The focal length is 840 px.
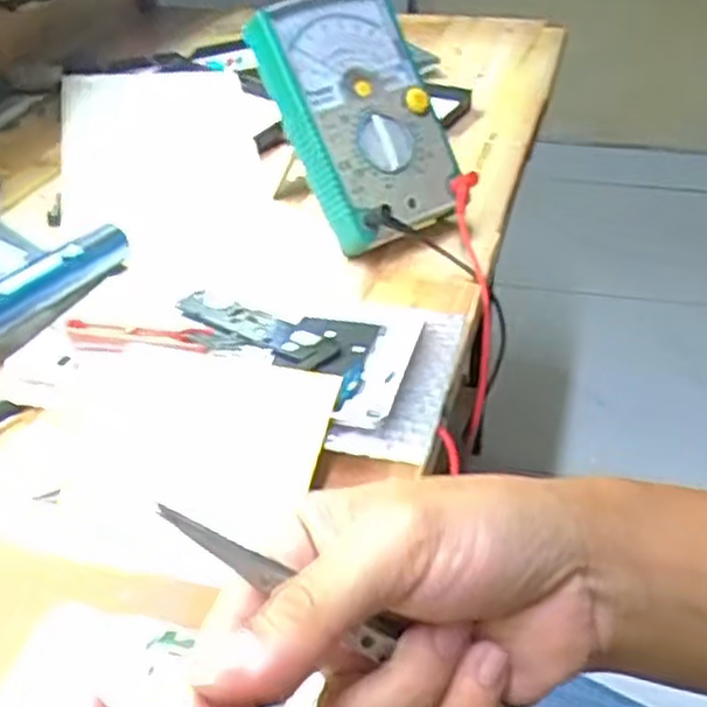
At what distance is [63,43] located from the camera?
3.102 feet

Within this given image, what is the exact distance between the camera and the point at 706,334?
5.992 feet

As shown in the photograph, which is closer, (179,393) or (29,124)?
(179,393)

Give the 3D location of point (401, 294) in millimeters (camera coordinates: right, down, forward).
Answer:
(32, -38, 553)

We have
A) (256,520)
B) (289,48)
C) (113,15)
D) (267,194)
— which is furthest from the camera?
(113,15)

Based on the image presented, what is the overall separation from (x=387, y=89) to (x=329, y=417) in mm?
281

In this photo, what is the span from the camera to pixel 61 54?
3.114 feet

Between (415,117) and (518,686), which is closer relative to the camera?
(518,686)

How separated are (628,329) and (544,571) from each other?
168.9cm

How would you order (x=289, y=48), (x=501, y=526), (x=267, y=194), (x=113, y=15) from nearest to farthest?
(x=501, y=526), (x=289, y=48), (x=267, y=194), (x=113, y=15)

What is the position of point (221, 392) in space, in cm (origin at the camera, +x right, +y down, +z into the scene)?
(-6.8, 2.0, 43.4)

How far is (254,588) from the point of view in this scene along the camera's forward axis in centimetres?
22.2

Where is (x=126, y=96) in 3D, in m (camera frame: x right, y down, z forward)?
(-0.196, -0.222, 0.739)

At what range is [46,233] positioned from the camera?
0.656 metres

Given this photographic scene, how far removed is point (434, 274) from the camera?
564 mm

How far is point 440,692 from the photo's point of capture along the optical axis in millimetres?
220

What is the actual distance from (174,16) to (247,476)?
0.880m

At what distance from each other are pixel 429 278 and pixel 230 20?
2.179ft

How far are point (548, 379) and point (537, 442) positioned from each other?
135 millimetres

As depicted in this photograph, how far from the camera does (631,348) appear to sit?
5.923 feet

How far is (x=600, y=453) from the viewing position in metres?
1.786

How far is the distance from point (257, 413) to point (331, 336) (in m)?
0.085
